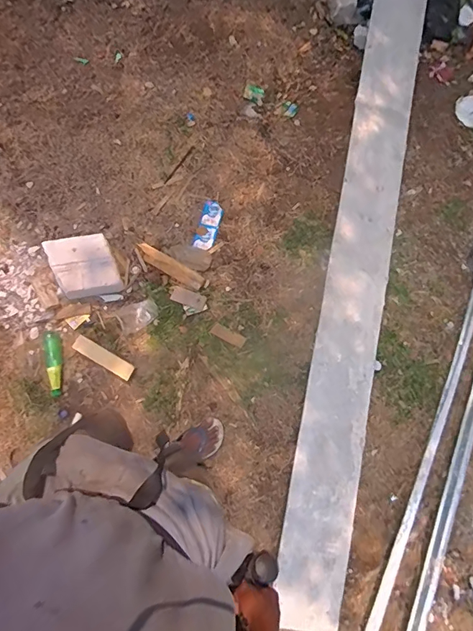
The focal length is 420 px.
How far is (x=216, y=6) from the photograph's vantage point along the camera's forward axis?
170.6 centimetres

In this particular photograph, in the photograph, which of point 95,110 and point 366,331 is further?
point 95,110

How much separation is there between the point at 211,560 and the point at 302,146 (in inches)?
59.27

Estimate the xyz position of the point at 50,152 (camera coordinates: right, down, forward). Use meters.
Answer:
(-0.709, -0.624, 1.600)

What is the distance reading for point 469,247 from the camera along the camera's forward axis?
5.089 ft

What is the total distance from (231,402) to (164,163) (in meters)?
0.934

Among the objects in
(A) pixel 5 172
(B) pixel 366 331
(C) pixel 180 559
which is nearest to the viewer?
(C) pixel 180 559

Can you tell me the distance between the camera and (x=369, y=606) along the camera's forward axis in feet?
4.063

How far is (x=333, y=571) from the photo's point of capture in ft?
4.130

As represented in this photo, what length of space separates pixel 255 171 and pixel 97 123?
63.9 centimetres

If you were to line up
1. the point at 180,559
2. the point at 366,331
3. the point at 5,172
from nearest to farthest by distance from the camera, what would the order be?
the point at 180,559, the point at 366,331, the point at 5,172

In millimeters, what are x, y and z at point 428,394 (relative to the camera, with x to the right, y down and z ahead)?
(656, 269, 1431)

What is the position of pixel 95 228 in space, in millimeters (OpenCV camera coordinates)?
(-529, -329, 1579)

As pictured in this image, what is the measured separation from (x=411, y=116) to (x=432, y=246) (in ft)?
1.810

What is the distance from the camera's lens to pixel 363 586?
1.270 meters

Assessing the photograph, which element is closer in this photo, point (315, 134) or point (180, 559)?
point (180, 559)

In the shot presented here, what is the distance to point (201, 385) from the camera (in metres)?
1.407

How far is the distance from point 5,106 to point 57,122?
0.740 feet

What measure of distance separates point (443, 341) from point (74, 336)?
129.9 cm

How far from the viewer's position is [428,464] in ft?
4.322

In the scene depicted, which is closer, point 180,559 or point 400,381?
point 180,559

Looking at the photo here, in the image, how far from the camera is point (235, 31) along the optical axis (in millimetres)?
1704

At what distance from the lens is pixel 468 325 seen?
1484 mm
